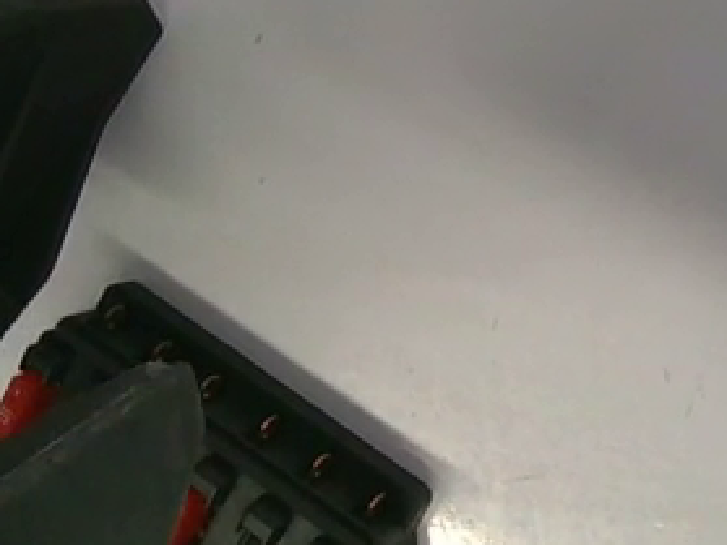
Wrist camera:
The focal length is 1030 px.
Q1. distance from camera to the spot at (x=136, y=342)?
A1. around 249 millimeters

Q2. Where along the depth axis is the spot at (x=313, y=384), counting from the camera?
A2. around 246 millimeters

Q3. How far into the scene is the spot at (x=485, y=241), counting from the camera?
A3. around 225 millimeters

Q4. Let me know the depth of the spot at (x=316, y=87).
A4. around 239 millimeters

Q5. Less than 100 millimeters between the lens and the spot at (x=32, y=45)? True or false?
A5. false

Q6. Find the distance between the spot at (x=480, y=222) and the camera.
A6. around 225 millimeters

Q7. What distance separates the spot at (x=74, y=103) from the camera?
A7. around 233 millimeters

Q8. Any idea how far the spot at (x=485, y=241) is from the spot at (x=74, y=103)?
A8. around 95 millimeters

